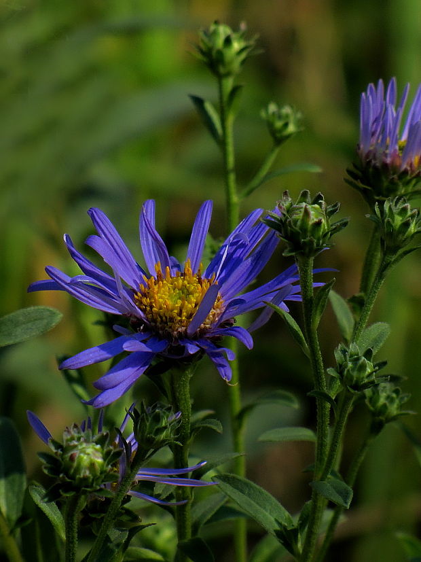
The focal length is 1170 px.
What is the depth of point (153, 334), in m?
0.152
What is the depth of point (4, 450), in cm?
16.3
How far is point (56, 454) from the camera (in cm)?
13.6
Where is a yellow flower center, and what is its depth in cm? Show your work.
Position in the image: (176, 300)
Opposite edges: (134, 298), (223, 302)
Span in the image = sqrt((223 - 134)**2 + (302 - 298)**2) = 89 px
True span ~ 1.2 cm
Distance = focal length * true span / span in the image = 1170 * 1.2 / 89 = 15.8 cm
